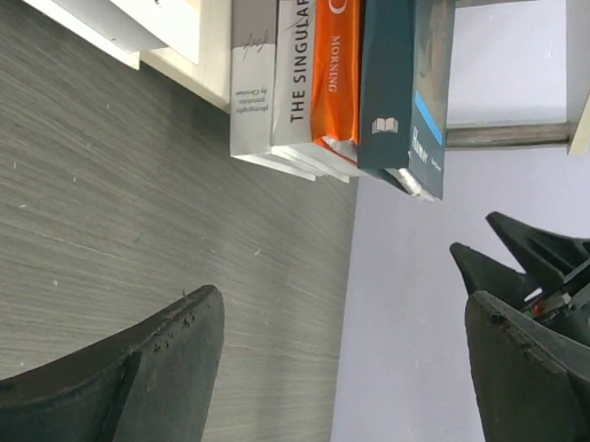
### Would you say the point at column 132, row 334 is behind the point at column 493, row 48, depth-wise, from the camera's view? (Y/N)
N.

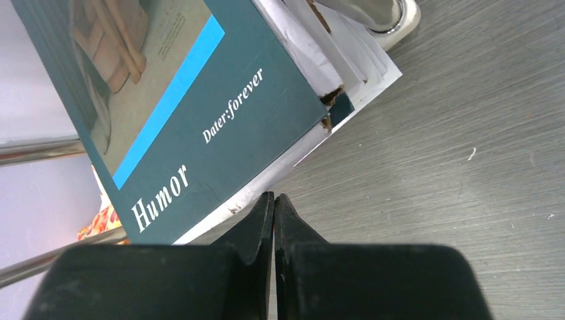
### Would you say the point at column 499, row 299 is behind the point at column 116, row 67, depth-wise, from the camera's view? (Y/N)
Y.

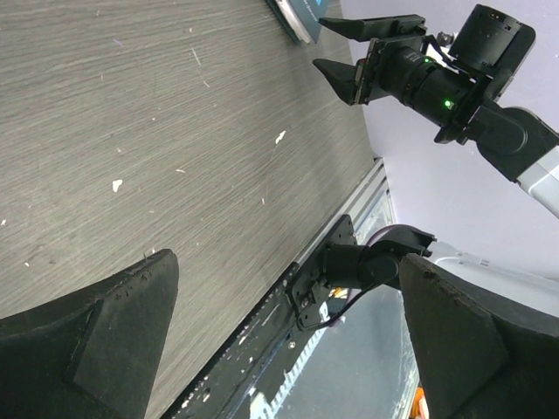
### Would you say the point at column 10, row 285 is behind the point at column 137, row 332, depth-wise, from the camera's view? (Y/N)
Y.

